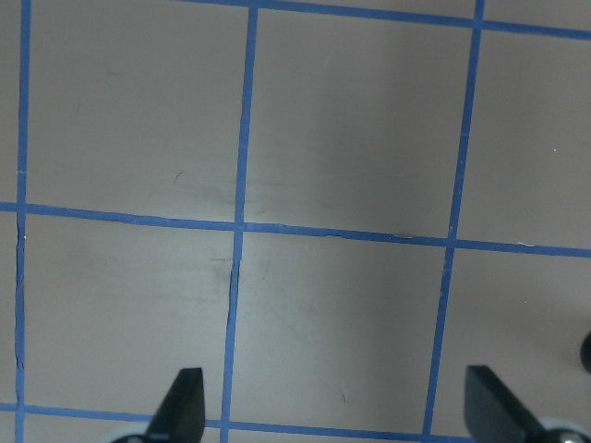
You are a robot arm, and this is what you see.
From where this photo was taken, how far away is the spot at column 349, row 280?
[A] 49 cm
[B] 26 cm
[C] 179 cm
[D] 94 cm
[A] 49 cm
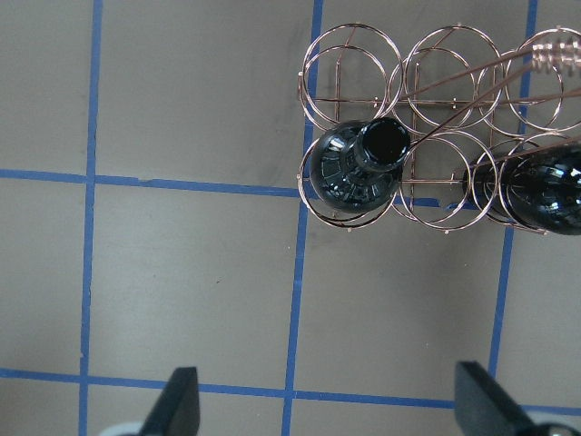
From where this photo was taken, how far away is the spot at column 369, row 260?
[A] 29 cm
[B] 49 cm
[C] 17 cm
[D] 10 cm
[B] 49 cm
